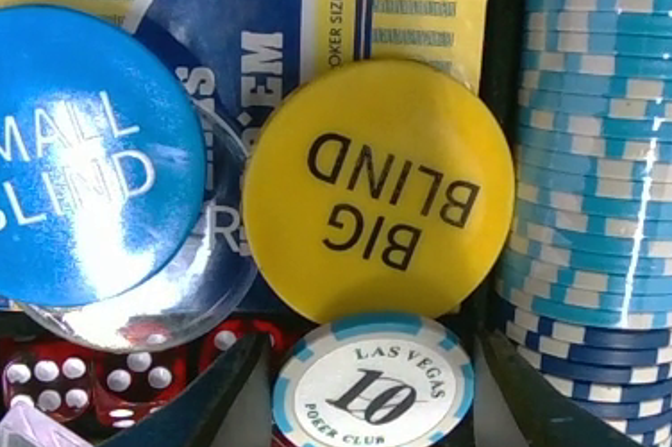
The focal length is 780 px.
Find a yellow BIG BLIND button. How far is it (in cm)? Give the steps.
Location: (379, 170)
Opposite edges: (244, 196), (514, 183)
Apparent size = √((514 - 244)² + (196 - 183)²) = 270 px
Physical size ≈ 4.9 cm
Distance from the camera = focal length · physical size / apparent size = 780 · 4.9 / 270 = 14.2 cm
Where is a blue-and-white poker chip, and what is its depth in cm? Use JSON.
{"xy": [47, 131], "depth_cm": 12.4}
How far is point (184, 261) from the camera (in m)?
0.140
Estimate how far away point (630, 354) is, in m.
0.139
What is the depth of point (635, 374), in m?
0.140
